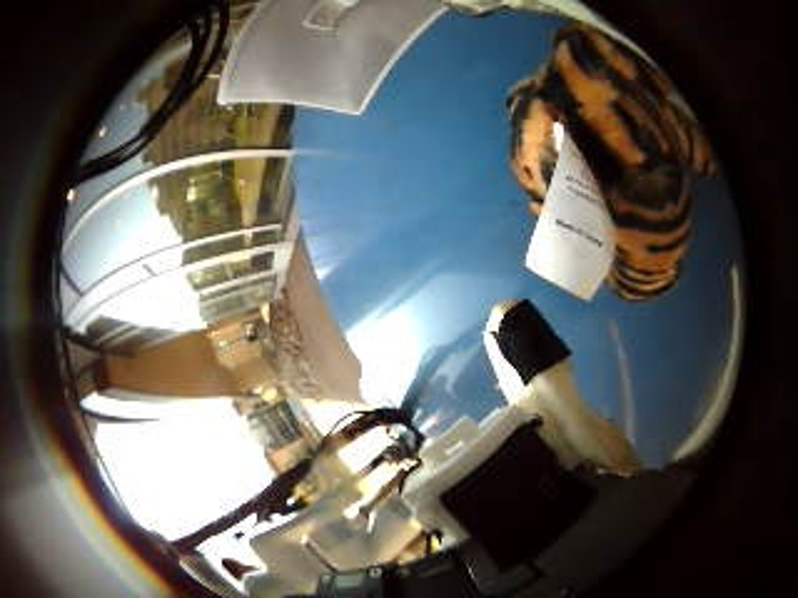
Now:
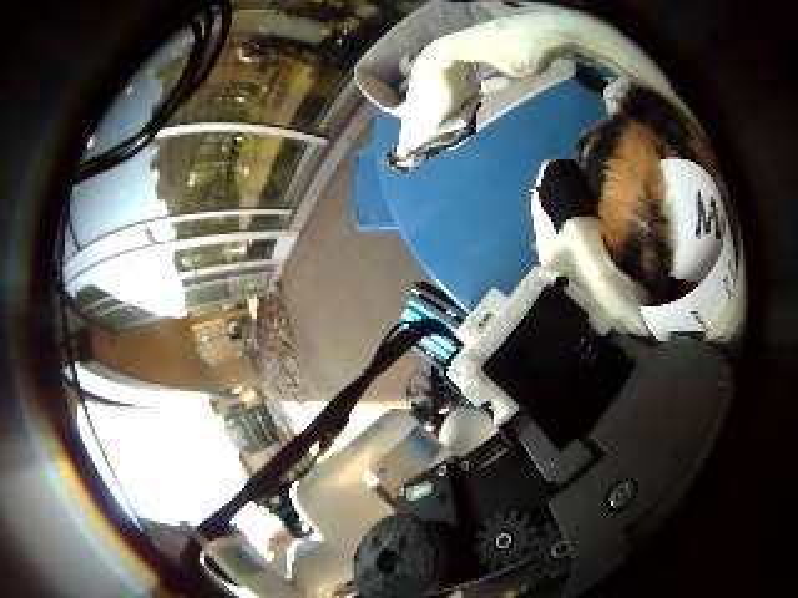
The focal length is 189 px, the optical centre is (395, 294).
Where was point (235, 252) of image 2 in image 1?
[239, 268]
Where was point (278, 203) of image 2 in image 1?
[272, 218]
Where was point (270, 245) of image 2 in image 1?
[269, 257]
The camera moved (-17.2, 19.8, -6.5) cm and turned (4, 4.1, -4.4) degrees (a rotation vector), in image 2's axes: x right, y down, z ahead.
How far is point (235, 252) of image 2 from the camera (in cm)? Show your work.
Match in image 1: (239, 268)
Lens distortion: too large to triangulate
Depth by eye ~ 239.3 cm
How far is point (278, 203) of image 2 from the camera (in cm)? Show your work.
Match in image 1: (272, 218)
Lens distortion: too large to triangulate
Depth by eye ~ 197.3 cm
